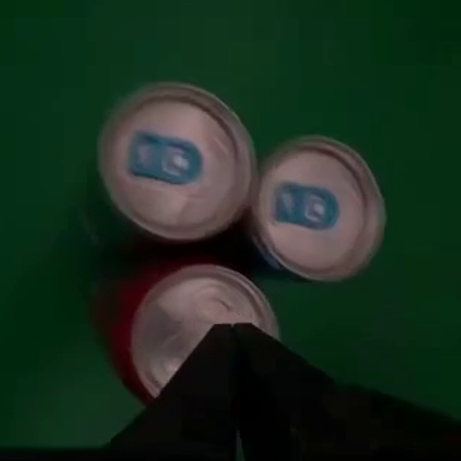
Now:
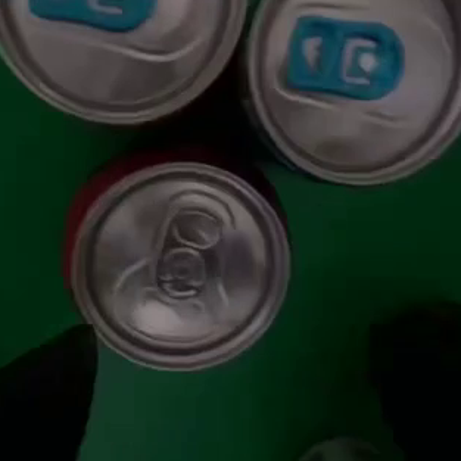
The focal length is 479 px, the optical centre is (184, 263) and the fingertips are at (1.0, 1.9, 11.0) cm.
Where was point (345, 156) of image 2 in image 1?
[311, 261]
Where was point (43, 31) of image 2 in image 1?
[133, 181]
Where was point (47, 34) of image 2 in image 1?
[135, 183]
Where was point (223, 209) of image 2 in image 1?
[230, 298]
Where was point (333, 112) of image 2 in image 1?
[303, 235]
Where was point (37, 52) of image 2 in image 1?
[132, 192]
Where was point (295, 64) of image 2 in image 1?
[278, 207]
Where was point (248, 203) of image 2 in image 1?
[250, 291]
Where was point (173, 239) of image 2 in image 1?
[197, 317]
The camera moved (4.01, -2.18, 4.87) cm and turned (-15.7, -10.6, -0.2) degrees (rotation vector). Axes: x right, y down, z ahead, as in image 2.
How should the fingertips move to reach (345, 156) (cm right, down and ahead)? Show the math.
Same point in image 1: (311, 261)
Lens distortion: small
With the camera's turn undone = (311, 261) rotated by (15.7, 10.6, 0.2) degrees = (420, 121)
Disparity in x = 420 - 345 = 75 px
Pixels from centre = 420 - 184 = 236 px
Depth = (focal length * move right - pixels from centre * move ahead) / disparity = (479 * 4.01 - 236 * 4.87) / 75 = (1920.79 - 1149.32) / 75 = 771.47 / 75 = 10.3 cm
Right of the camera = (x - centre x) * depth / focal length = (345 - 184) * 10.3 / 479 = 3.5 cm
Down from the camera = (y - centre y) * depth / focal length = (156 - 263) * 10.3 / 479 = -2.3 cm
From the fingertips = (right, down, depth) - fingertips = (3.5, -2.3, 10.3) - (1.0, 1.9, 11.0) = (2.5, -4.2, -0.7) cm
Would closing now pinch that exact spot? no
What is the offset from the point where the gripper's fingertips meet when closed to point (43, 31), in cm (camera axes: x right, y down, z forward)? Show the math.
Same point in image 1: (133, 181)
Lens distortion: small
With the camera's turn undone = (133, 181) rotated by (15.7, 10.6, 0.2) degrees = (222, 35)
Disparity in x = 222 - 43 = 179 px
Pixels from centre = 222 - 184 = 38 px
Depth = (focal length * move right - pixels from centre * move ahead) / disparity = (479 * 4.01 - 38 * 4.87) / 179 = (1920.79 - 185.06) / 179 = 1735.73 / 179 = 9.7 cm
Right of the camera = (x - centre x) * depth / focal length = (43 - 184) * 9.7 / 479 = -2.9 cm
Down from the camera = (y - centre y) * depth / focal length = (31 - 263) * 9.7 / 479 = -4.7 cm
From the fingertips = (right, down, depth) - fingertips = (-2.9, -4.7, 9.7) - (1.0, 1.9, 11.0) = (-3.9, -6.6, -1.3) cm
Would closing now pinch that exact spot? no
